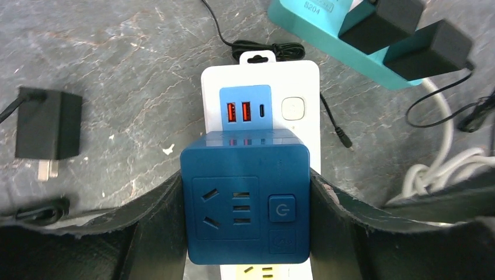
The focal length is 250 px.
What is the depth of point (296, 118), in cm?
17.1
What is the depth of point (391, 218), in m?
0.077
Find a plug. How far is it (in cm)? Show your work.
Position in the image: (48, 115)
Opposite edges: (45, 181), (50, 89)
Span in pixels = √((50 − 45)² + (181 − 89)²) = 92 px
Actual span ≈ 6.4 cm
Depth = focal length × actual span ÷ span in pixels = 250 × 6.4 ÷ 92 = 17.4 cm
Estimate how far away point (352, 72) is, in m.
0.254
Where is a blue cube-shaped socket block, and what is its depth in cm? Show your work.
Position in the image: (246, 176)
Opposite edges: (184, 198), (309, 195)
Span in pixels = √((309 − 184)² + (198 − 195)²) = 125 px
Actual span ≈ 5.8 cm
Depth = focal length × actual span ÷ span in pixels = 250 × 5.8 ÷ 125 = 11.6 cm
